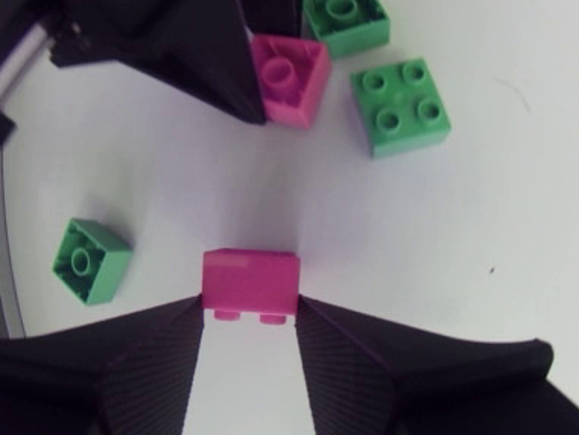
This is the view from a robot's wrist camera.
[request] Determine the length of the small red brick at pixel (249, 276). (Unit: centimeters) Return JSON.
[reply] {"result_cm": 3.0}
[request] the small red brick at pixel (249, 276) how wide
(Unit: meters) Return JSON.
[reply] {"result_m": 0.020}
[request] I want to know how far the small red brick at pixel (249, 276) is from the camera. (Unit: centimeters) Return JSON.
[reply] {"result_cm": 10.7}
